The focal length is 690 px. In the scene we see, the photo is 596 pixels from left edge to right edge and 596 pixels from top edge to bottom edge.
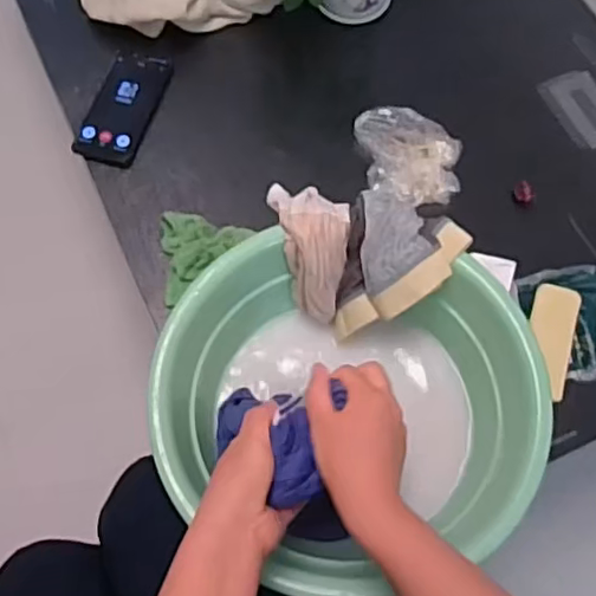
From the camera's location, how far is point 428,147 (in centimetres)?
86.3

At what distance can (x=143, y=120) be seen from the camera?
879 millimetres

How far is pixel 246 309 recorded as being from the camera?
70.1 centimetres

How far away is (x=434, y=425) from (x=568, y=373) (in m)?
0.162

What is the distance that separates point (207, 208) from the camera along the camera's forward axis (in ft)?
2.709

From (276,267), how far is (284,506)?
0.914ft

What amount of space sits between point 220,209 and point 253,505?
1.446ft

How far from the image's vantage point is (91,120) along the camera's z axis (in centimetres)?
86.8

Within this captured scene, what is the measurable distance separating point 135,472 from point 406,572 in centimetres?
33.3

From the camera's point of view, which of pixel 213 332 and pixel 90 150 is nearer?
pixel 213 332

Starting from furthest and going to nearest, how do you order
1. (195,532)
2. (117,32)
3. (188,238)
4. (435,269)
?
(117,32) → (188,238) → (435,269) → (195,532)

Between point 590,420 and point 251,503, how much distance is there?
1.461ft

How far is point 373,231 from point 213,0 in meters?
0.445

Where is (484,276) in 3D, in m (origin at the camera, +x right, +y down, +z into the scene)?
(0.176, -0.017, 0.666)

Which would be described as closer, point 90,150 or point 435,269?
point 435,269

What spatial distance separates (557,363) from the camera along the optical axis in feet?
2.439

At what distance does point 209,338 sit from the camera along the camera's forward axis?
67.3 centimetres

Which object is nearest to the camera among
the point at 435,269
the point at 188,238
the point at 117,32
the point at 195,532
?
the point at 195,532

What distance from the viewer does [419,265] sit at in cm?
65.4

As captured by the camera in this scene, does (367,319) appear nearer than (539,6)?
Yes

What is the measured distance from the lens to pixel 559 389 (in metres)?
0.716

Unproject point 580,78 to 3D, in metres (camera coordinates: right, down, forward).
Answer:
(0.360, -0.276, 0.920)

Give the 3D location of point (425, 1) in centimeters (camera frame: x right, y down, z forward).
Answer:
(17.5, -40.5, 100.0)
